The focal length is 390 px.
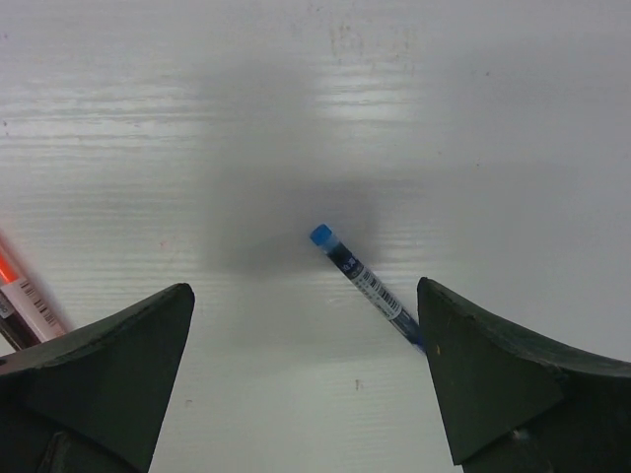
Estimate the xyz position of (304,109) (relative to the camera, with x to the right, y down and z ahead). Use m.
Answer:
(-0.006, -0.055, 0.166)

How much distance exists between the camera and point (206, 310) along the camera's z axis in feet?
0.62

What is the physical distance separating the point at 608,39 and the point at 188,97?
183mm

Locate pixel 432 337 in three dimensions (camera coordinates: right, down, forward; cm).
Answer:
(3.9, 3.3, 13.0)

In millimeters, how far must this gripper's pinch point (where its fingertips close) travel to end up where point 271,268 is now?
41

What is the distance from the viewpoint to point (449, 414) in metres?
0.11

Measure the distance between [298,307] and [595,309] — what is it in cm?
16.3

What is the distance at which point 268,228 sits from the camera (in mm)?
180

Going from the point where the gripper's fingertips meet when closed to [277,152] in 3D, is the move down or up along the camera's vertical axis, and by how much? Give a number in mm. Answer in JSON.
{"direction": "up", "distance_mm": 57}

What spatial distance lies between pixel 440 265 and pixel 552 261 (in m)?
0.06

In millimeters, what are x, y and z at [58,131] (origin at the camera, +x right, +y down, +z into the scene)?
(-107, -44, 159)

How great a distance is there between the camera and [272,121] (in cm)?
16.6

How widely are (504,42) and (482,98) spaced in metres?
0.02

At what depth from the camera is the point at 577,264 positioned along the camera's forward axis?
0.20 m

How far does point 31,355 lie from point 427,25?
17.4cm

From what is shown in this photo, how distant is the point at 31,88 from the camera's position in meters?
0.15

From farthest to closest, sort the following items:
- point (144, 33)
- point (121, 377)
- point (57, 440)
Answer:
point (144, 33) > point (121, 377) > point (57, 440)

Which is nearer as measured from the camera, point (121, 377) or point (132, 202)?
point (121, 377)

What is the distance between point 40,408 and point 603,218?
0.24 metres

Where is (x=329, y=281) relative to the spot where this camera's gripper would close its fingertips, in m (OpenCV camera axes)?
(0.011, 0.001, 0.042)

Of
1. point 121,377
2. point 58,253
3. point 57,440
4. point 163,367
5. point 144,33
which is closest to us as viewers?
point 57,440

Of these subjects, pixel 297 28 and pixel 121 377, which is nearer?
pixel 121 377

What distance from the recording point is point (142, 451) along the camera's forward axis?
0.11 meters

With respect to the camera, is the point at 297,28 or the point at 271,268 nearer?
the point at 297,28

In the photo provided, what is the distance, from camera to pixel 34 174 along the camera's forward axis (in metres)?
0.16

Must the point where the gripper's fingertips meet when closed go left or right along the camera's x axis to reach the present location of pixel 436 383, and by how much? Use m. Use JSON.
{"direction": "right", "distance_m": 0.044}

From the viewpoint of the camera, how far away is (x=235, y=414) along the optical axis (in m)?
0.21
